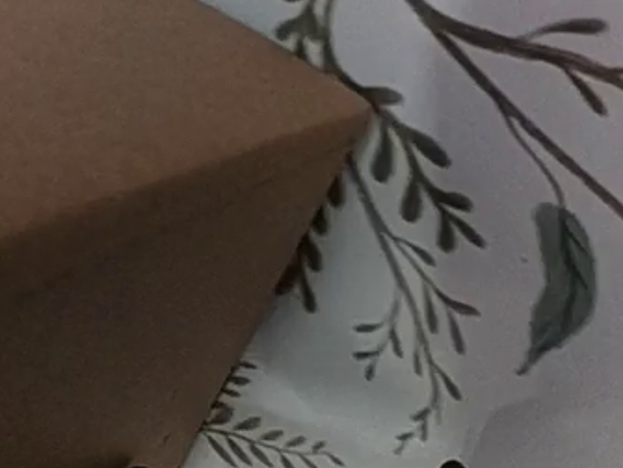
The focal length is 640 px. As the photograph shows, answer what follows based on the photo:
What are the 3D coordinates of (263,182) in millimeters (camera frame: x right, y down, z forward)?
(-6, -6, 74)

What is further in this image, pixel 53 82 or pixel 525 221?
pixel 525 221

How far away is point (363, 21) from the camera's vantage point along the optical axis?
0.291 ft

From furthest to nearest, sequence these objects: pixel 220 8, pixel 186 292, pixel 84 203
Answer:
pixel 220 8, pixel 186 292, pixel 84 203

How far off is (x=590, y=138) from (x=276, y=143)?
0.044 meters

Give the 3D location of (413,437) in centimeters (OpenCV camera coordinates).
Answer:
(1.8, 3.6, 10.8)

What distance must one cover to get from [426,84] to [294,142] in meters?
0.025

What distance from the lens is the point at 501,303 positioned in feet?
0.310

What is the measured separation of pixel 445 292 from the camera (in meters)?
0.097

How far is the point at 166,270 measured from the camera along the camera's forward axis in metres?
0.065

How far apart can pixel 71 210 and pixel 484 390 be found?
7.6 centimetres

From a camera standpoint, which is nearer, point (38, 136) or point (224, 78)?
point (38, 136)

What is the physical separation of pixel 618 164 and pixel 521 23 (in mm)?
24

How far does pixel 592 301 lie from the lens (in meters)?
0.089

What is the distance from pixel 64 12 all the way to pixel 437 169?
0.057 meters

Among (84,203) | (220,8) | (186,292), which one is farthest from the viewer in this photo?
(220,8)

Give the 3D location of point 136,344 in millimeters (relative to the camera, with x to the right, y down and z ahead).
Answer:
(-20, 13, 70)

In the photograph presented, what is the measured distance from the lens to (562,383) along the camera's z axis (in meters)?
0.094

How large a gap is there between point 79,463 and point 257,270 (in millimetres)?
37

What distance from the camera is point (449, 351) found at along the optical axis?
0.100m

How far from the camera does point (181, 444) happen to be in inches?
4.69

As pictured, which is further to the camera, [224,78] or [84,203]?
[224,78]

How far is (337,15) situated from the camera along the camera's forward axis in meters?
0.090
